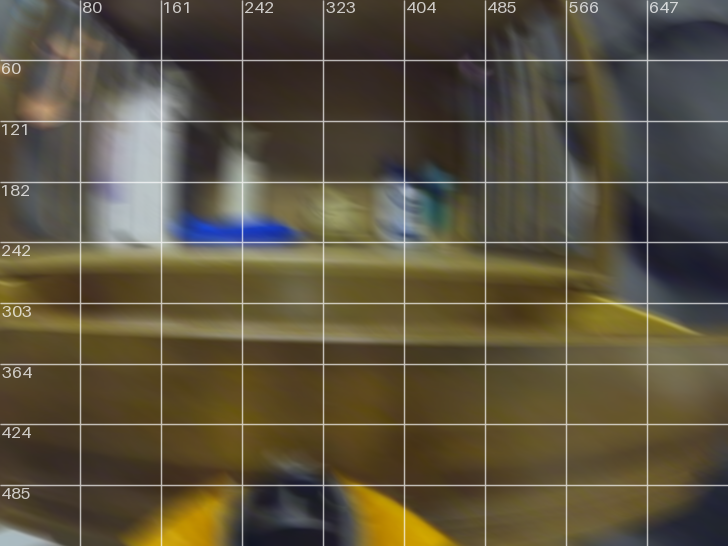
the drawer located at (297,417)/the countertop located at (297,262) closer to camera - the drawer
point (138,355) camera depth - 12.4 cm
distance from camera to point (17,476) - 11.2 cm
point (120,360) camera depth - 12.2 cm
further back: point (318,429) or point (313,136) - point (313,136)
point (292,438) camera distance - 13.7 cm
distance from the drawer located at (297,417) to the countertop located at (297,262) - 16.6 cm
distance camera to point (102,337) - 12.1 cm
